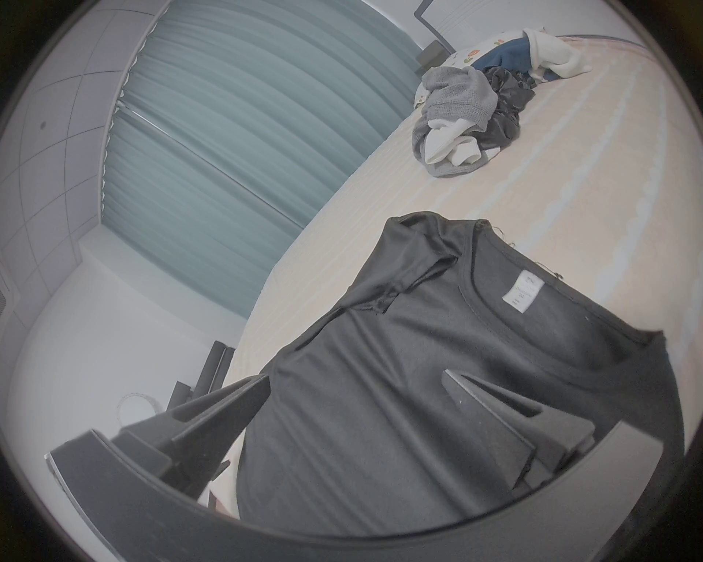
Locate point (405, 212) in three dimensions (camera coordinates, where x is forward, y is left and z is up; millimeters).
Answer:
(323, -97, 124)

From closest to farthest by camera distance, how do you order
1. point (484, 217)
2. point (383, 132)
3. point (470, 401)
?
point (470, 401) → point (484, 217) → point (383, 132)

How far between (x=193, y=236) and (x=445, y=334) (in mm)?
2291

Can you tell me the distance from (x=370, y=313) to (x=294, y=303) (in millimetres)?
348

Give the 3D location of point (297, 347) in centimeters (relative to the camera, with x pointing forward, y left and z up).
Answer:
(35.4, 10.5, -13.0)

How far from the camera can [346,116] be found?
1.079 meters

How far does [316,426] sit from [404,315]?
178mm

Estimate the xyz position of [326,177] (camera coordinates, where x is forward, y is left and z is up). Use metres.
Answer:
(1.352, 0.192, 0.801)

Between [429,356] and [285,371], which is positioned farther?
[285,371]

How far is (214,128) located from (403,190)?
5.430 ft

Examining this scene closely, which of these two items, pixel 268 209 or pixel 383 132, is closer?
pixel 383 132

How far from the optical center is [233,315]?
2.327m

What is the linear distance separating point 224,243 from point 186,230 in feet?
1.523

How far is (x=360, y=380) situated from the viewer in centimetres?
19.5

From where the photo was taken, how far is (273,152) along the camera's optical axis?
1.204 meters

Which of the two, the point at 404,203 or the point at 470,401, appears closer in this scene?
the point at 470,401

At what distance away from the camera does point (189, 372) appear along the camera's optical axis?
5.228ft

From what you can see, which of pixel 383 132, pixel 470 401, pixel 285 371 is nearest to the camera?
pixel 470 401

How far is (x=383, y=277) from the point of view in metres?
0.252

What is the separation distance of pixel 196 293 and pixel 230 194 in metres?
1.471

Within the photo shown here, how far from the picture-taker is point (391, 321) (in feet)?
0.686

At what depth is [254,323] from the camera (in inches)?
35.69

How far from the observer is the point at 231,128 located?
1037 millimetres
